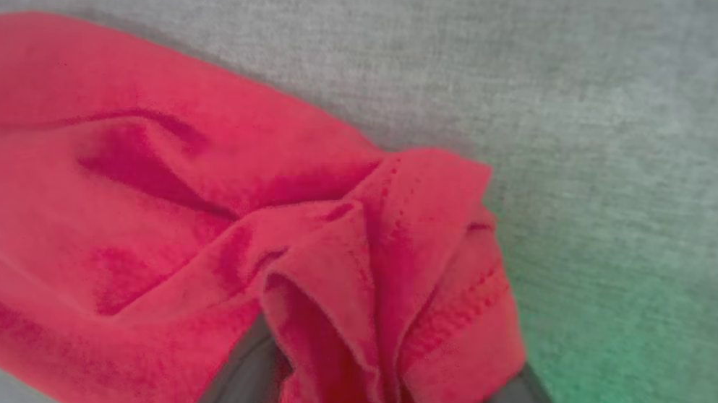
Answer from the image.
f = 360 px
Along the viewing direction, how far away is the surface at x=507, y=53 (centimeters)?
about 7.7cm
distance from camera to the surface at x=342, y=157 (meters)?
about 0.086m
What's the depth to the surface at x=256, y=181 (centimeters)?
about 9.3cm
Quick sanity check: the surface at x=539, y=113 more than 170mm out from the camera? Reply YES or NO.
NO
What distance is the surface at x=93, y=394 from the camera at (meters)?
about 0.123m
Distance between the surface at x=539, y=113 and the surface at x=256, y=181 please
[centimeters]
about 7.0cm
